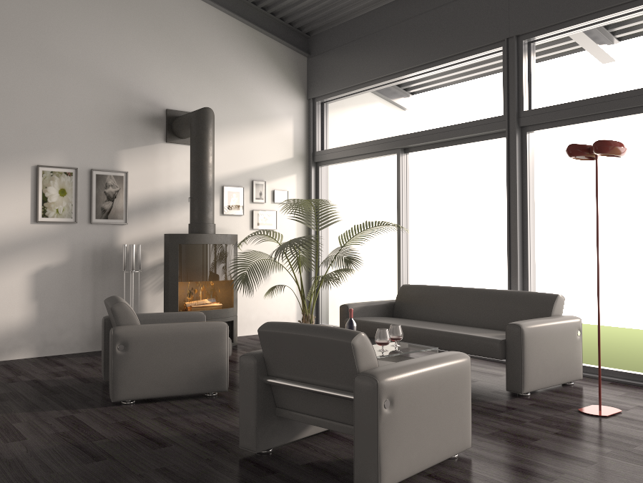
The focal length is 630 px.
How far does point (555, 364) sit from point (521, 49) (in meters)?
2.92

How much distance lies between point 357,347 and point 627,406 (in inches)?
98.4

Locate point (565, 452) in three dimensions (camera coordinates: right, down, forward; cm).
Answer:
(130, 113, 340)

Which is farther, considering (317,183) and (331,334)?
(317,183)

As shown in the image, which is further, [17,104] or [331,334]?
[17,104]

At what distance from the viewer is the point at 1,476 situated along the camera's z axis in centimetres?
310

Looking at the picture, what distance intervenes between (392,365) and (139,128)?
5.04m

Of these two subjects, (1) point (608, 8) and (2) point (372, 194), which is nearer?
(1) point (608, 8)

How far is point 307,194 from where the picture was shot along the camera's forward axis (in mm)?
8459

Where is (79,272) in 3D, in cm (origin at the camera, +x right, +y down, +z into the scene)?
(-252, 33, 665)

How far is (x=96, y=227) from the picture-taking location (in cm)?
676

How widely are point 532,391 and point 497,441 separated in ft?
4.46

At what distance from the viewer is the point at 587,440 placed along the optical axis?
3611mm

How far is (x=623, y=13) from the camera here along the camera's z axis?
5.17 m

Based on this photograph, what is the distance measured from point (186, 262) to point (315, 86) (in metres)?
3.12

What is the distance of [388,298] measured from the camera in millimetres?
9356

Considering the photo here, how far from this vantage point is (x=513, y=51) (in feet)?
19.4

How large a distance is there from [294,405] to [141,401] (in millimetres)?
1738

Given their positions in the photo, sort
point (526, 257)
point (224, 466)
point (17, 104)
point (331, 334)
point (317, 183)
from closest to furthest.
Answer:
1. point (331, 334)
2. point (224, 466)
3. point (526, 257)
4. point (17, 104)
5. point (317, 183)

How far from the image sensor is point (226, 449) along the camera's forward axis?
137 inches

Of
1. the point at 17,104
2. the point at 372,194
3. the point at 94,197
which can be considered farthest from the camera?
the point at 372,194

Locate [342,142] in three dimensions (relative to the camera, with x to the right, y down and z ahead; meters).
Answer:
(0.29, -1.39, 8.84)

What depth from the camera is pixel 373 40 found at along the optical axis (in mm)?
7422
